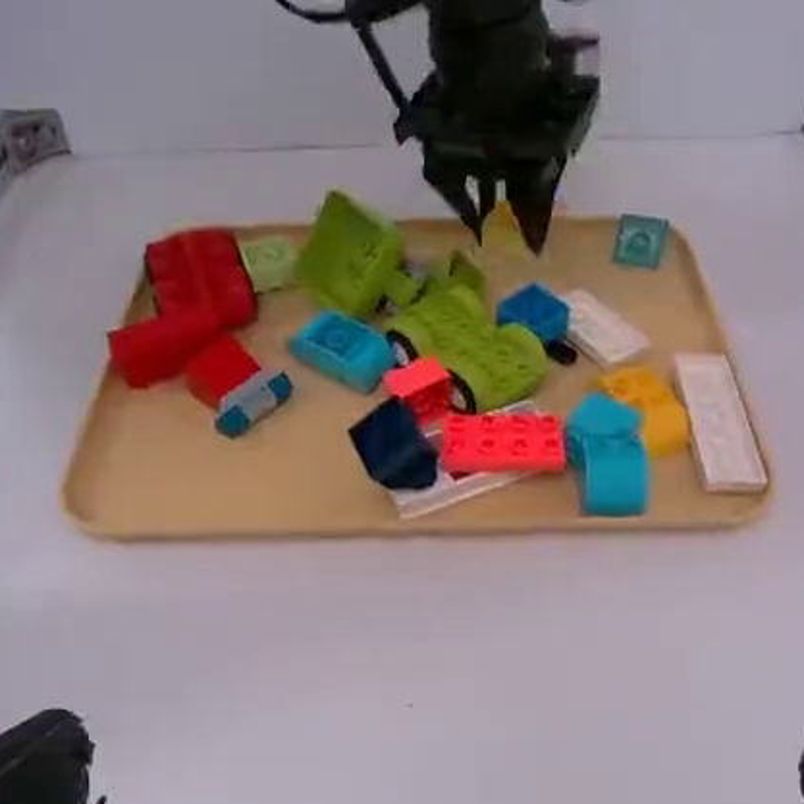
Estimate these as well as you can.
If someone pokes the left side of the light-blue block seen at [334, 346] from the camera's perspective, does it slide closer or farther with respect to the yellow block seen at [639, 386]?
closer
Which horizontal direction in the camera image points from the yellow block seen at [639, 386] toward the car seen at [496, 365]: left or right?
left
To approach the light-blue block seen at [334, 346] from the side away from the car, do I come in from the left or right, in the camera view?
left
